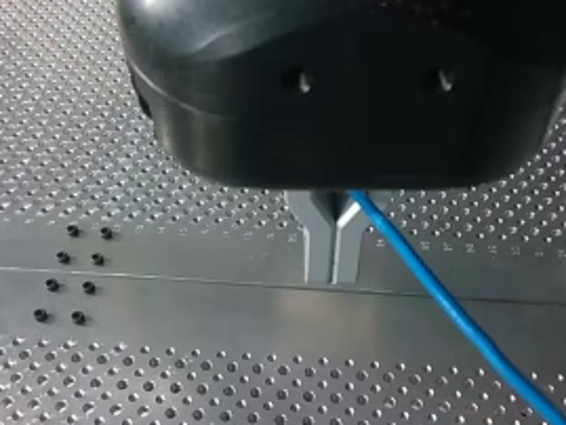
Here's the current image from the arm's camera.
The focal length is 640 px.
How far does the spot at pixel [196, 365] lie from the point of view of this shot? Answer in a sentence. From the lens, the spot at pixel [196, 365] is about 19.2 inches away.
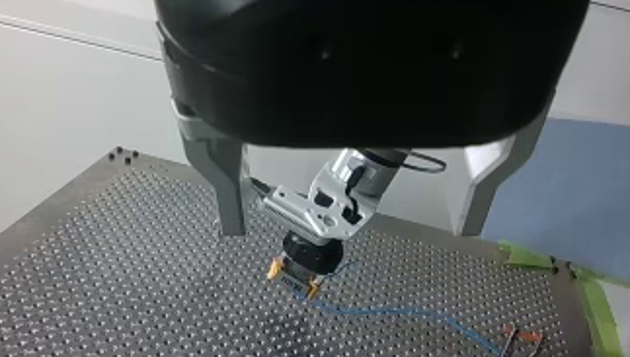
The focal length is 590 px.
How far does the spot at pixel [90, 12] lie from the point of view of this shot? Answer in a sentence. From the lens, the spot at pixel [90, 12] is about 65.1 inches away.
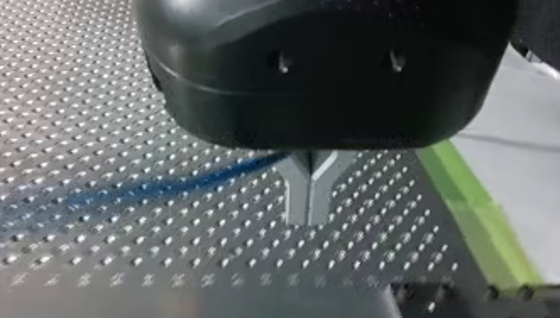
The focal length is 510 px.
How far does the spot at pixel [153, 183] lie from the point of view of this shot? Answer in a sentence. From the lens, the spot at pixel [153, 183] is about 16.4 inches away.
